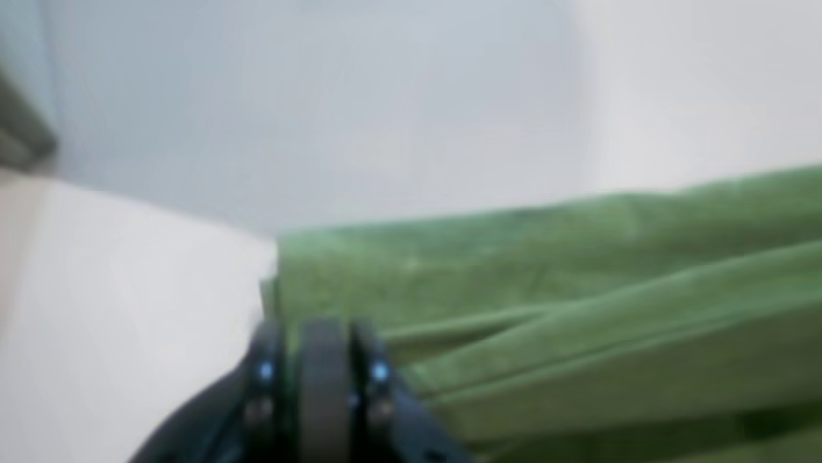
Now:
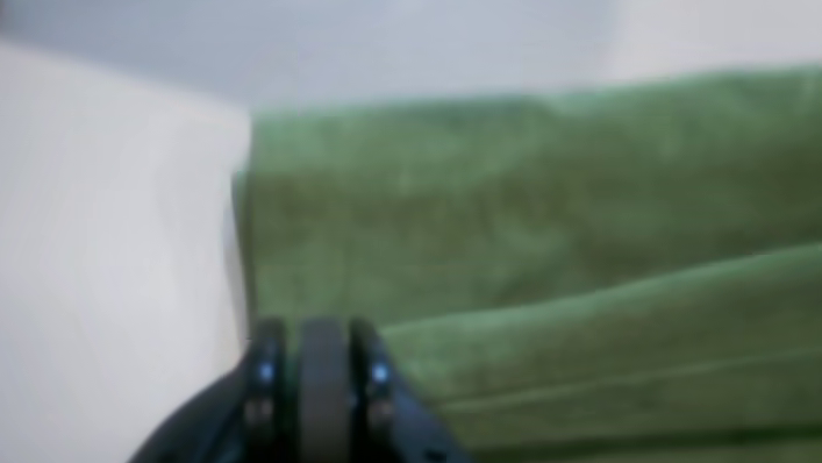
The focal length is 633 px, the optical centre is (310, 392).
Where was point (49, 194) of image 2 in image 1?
[107, 313]
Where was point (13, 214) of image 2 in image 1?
[76, 330]
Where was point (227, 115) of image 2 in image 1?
[257, 241]
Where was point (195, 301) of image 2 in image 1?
hidden
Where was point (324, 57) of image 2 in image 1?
[340, 189]
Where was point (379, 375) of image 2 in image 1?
on the gripper
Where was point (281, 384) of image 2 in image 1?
on the gripper
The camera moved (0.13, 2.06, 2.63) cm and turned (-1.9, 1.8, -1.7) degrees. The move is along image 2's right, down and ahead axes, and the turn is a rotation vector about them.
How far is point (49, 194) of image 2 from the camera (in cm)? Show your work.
In image 1: (107, 313)
Lens distortion: small
With the camera's turn undone = (107, 313) rotated by (1.9, -1.8, 1.7) degrees = (87, 284)
Disparity in y = 284 - 194 = 90 px
Pixels from centre = 284 - 392 = -108 px
Depth = (focal length × move down - pixels from centre × move ahead) / disparity = (633 × 2.06 - (-108) × 2.63) / 90 = (1303.98 - (-284.04)) / 90 = 1588.02 / 90 = 17.6 cm
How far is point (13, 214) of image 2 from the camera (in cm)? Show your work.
In image 1: (76, 330)
Lens distortion: small
With the camera's turn undone = (76, 330) rotated by (1.9, -1.8, 1.7) degrees = (54, 301)
Disparity in y = 301 - 214 = 87 px
Pixels from centre = 301 - 392 = -91 px
Depth = (focal length × move down - pixels from centre × move ahead) / disparity = (633 × 2.06 - (-91) × 2.63) / 87 = (1303.98 - (-239.33)) / 87 = 1543.31 / 87 = 17.7 cm
